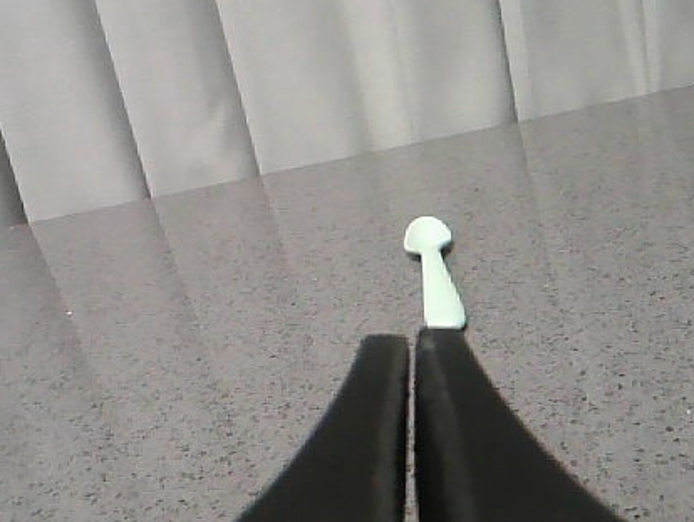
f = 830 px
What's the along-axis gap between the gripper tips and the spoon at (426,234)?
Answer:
Approx. 40.5 centimeters
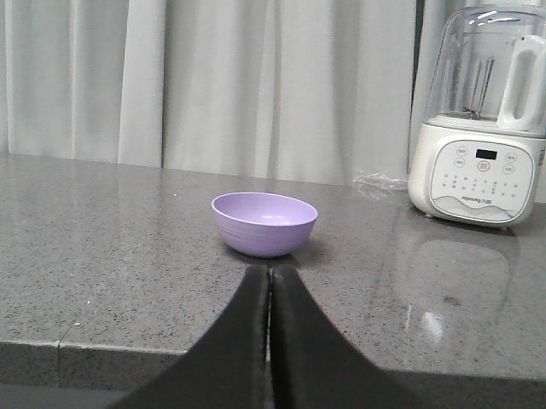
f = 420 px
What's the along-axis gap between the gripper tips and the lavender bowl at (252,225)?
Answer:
Approx. 32.1 centimeters
